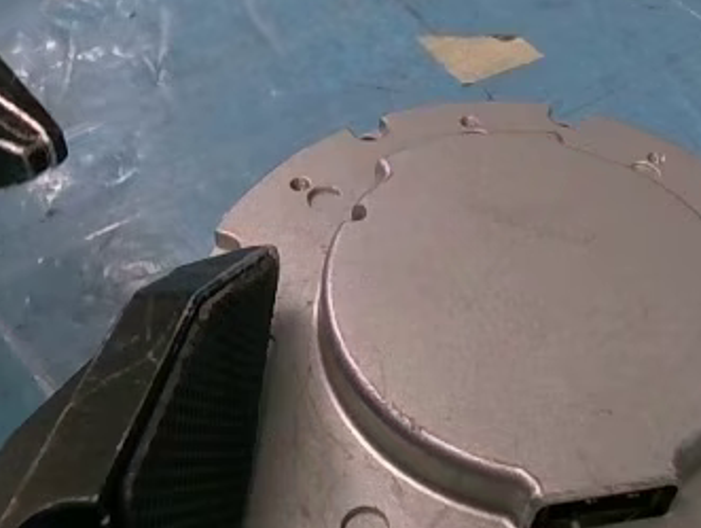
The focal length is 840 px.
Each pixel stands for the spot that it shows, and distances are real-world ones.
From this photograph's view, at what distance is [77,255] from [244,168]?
0.04 metres

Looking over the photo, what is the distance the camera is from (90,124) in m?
0.23

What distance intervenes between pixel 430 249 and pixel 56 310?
0.376 ft

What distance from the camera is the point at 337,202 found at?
0.386 feet

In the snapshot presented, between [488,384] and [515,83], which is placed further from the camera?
[515,83]

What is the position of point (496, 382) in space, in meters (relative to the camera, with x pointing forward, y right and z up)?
(0.087, 0.015, -0.012)

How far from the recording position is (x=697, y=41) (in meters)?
0.21

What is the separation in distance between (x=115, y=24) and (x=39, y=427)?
0.22m

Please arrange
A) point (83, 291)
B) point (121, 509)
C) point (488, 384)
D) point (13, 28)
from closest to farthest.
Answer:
point (121, 509) < point (488, 384) < point (83, 291) < point (13, 28)

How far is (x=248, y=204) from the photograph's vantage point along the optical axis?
118 millimetres

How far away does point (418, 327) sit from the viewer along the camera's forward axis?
0.09 metres

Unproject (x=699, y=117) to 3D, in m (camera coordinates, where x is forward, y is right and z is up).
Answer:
(0.192, 0.084, 0.035)

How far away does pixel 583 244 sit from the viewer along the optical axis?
9.9 centimetres

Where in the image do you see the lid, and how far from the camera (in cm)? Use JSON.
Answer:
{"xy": [541, 391], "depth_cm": 8.6}

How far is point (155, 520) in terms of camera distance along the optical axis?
0.07m

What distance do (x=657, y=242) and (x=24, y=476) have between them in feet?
0.23

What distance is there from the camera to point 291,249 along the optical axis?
0.366ft

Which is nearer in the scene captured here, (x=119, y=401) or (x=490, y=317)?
(x=119, y=401)
